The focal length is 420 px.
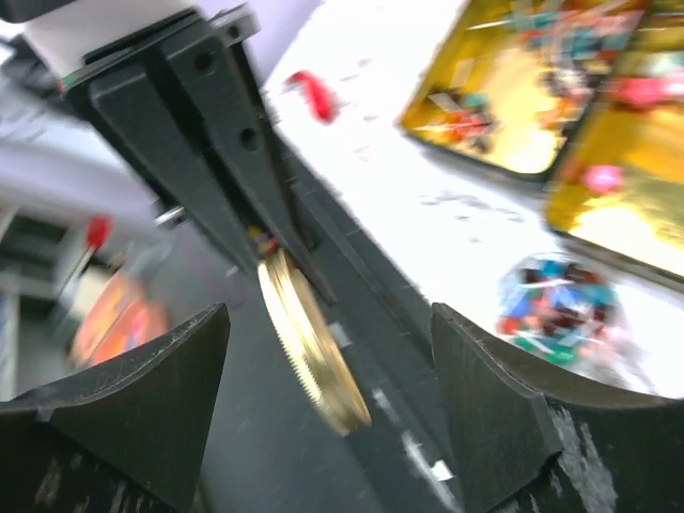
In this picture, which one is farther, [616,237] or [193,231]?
[193,231]

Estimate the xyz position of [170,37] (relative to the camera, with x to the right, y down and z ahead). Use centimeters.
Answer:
(-6.6, -8.3, 15.6)

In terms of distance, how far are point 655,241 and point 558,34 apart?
8.26 inches

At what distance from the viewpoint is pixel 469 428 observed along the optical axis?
10.2cm

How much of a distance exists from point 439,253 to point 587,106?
0.176 m

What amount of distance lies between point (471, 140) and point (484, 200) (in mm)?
65

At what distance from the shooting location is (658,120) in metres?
0.318

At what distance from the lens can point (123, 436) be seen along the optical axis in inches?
3.07

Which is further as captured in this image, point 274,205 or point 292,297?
point 274,205

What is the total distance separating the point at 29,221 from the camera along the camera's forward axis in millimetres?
2409

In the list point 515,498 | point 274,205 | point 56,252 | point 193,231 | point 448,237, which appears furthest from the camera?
point 56,252

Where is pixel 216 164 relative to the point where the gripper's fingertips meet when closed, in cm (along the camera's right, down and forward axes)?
(-4.8, -6.0, 2.8)

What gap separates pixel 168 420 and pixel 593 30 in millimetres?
436

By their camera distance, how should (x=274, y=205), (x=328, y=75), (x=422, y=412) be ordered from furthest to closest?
(x=328, y=75) > (x=422, y=412) > (x=274, y=205)

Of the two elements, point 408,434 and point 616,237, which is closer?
point 616,237

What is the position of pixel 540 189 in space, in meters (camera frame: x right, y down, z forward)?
(0.173, -0.061, 0.369)

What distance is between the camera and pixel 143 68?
0.151m

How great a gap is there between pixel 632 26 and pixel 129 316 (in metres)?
0.800

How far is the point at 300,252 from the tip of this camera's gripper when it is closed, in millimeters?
45

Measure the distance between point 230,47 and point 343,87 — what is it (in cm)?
44.4

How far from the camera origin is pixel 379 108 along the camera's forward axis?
0.527 meters

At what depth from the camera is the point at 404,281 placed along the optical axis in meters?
0.436

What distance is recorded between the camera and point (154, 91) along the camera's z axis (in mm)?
153

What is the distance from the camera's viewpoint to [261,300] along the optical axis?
57.2cm

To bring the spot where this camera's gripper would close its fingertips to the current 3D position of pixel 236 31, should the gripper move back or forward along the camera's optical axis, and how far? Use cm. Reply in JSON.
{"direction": "forward", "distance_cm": 2.2}

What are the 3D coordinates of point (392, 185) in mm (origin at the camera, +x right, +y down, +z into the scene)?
(55, -84, 480)

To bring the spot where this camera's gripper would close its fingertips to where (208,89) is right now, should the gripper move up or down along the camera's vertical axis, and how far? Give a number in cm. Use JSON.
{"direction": "up", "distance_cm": 8.5}
